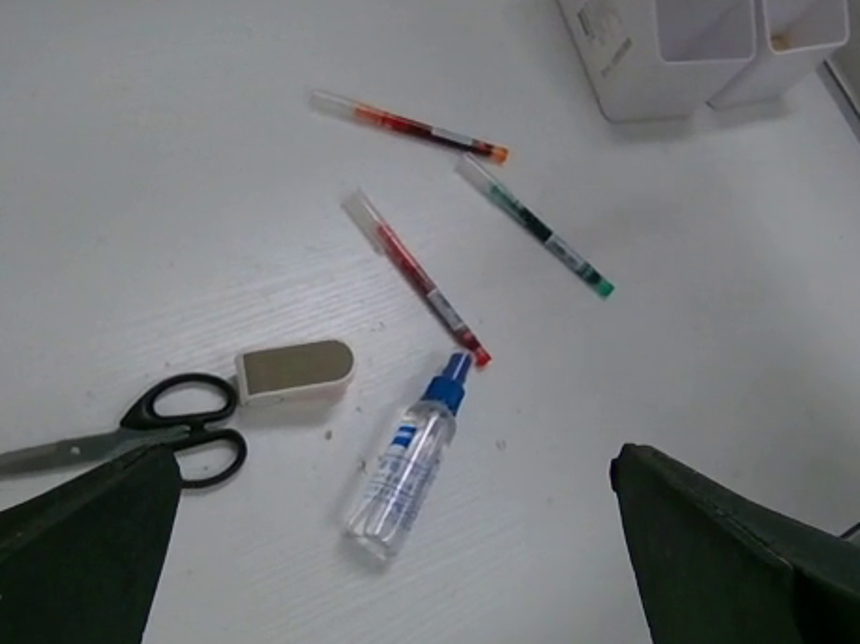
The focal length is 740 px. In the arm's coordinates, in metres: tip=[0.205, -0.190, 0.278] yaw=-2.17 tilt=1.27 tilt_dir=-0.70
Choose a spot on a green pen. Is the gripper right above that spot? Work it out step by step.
Green pen: pixel (471, 171)
Spot straight below the gripper: (260, 582)
Gap right in the image ≈ 0.123 m
Gap up in the image ≈ 0.280 m
Image right, in the arm's axes = (cos(yaw), sin(yaw)) = (cos(-2.17), sin(-2.17)) = (-0.564, -0.826)
Image up, in the arm's axes = (-sin(yaw), cos(yaw)) = (0.826, -0.564)
Move = gap right × image right + gap up × image up = 0.123 × (-0.564, -0.826) + 0.280 × (0.826, -0.564) = (0.162, -0.260) m
Target = tip + move = (0.205, -0.190) + (0.162, -0.260) = (0.367, -0.450) m
Distance to move = √(0.162² + (-0.260)²) = 0.306 m
Lined up (within 0.02 m)? 0.306 ≥ 0.02, so no
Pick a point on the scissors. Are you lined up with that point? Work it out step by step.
Scissors: pixel (180, 433)
Spot straight below the gripper: (260, 582)
Gap right in the image ≈ -0.049 m
Gap up in the image ≈ 0.077 m
Image right, in the arm's axes = (cos(yaw), sin(yaw)) = (cos(-2.17), sin(-2.17)) = (-0.564, -0.826)
Image up, in the arm's axes = (-sin(yaw), cos(yaw)) = (0.826, -0.564)
Move = gap right × image right + gap up × image up = -0.049 × (-0.564, -0.826) + 0.077 × (0.826, -0.564) = (0.091, -0.003) m
Target = tip + move = (0.205, -0.190) + (0.091, -0.003) = (0.296, -0.193) m
Distance to move = √(0.091² + (-0.003)²) = 0.091 m
Lined up (within 0.02 m)? 0.091 ≥ 0.02, so no
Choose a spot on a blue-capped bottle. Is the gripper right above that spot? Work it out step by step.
Blue-capped bottle: pixel (405, 472)
Spot straight below the gripper: (260, 582)
Gap right in the image ≈ 0.071 m
Gap up in the image ≈ 0.058 m
Image right, in the arm's axes = (cos(yaw), sin(yaw)) = (cos(-2.17), sin(-2.17)) = (-0.564, -0.826)
Image up, in the arm's axes = (-sin(yaw), cos(yaw)) = (0.826, -0.564)
Move = gap right × image right + gap up × image up = 0.071 × (-0.564, -0.826) + 0.058 × (0.826, -0.564) = (0.008, -0.091) m
Target = tip + move = (0.205, -0.190) + (0.008, -0.091) = (0.213, -0.281) m
Distance to move = √(0.008² + (-0.091)²) = 0.091 m
Lined up (within 0.02 m)? 0.091 ≥ 0.02, so no
